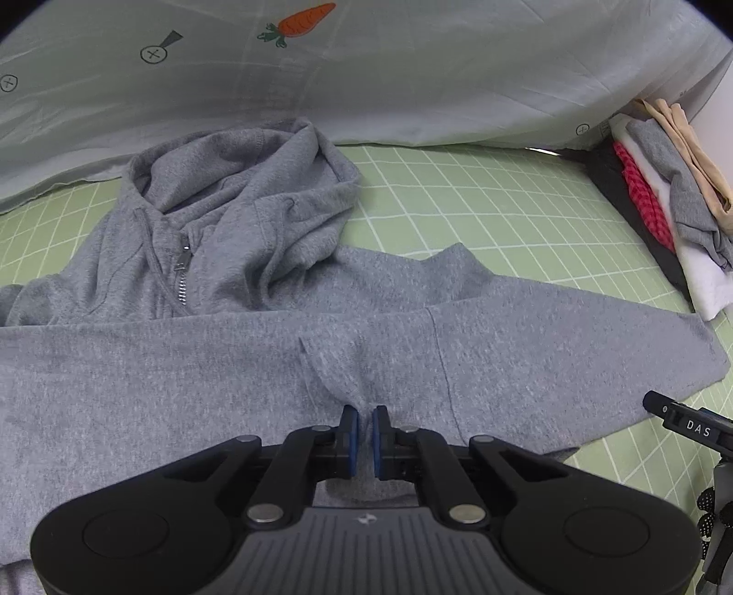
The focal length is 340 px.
Question: Camera-to-grey zip hoodie at (229, 238) range?
Answer: 20.1 cm.

Question: So how far away from us is the green grid sheet at (504, 206) in this picture?
Answer: 34.2 cm.

Question: Camera distance of the point at (571, 500)?
Answer: 5.8 cm.

Question: I'd like the distance from the camera to the point at (341, 357).
Answer: 17.1 cm.

Question: If I'm looking through this camera, how far away is the white carrot-print pillow at (367, 69)?
Answer: 27.6 cm.

